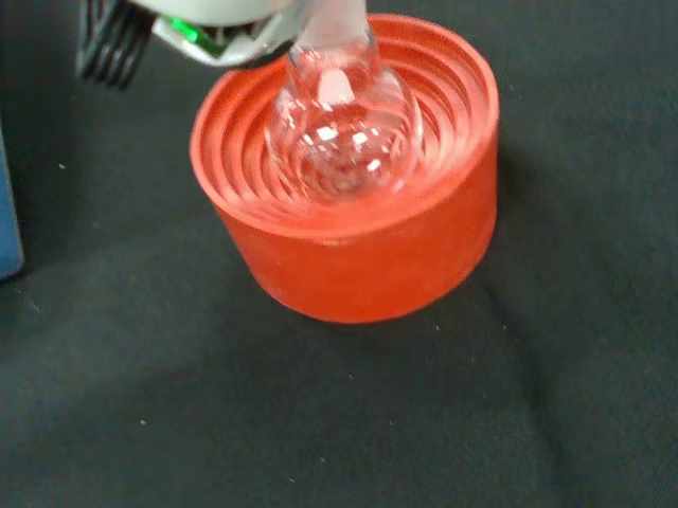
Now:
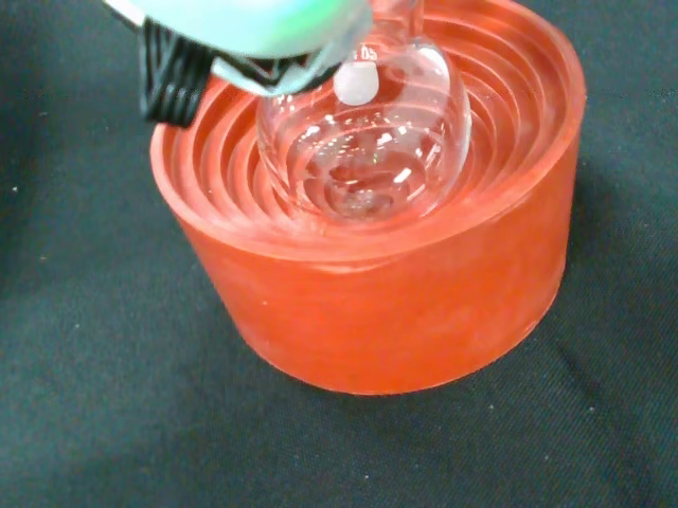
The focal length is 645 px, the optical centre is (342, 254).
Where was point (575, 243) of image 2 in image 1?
[502, 208]
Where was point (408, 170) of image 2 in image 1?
[378, 161]
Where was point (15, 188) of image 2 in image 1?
[61, 165]
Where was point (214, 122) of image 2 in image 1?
[232, 125]
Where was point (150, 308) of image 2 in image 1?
[187, 263]
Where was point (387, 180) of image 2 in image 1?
[363, 168]
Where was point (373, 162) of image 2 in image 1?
[352, 154]
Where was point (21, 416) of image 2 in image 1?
[99, 345]
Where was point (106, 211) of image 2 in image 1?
[141, 185]
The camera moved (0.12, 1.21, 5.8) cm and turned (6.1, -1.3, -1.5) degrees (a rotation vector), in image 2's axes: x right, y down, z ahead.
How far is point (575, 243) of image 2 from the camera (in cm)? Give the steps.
Match in image 1: (502, 208)
Lens distortion: small
With the camera's turn undone = (502, 208) rotated by (-6.1, 1.3, 1.5) degrees = (518, 281)
Shift in x = 518 - 575 = -57 px
Pixels from centre = 518 - 342 = 176 px
Depth = (focal length * move right - pixels from centre * move ahead) / shift = (645 * 0.12 - 176 * 5.8) / (-57) = (77.4 - 1020.8) / (-57) = -943.4 / (-57) = 16.6 cm
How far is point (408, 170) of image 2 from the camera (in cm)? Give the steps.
Match in image 1: (378, 161)
Lens distortion: small
With the camera's turn undone = (378, 161) rotated by (-6.1, 1.3, 1.5) degrees = (394, 231)
Shift in y = 231 - 170 = 61 px
Pixels from centre = 231 - 254 = -23 px
Depth = (focal length * move down - pixels from centre * move ahead) / shift = (645 * 1.21 - (-23) * 5.8) / 61 = (780.45 - (-133.4)) / 61 = 913.85 / 61 = 15.0 cm
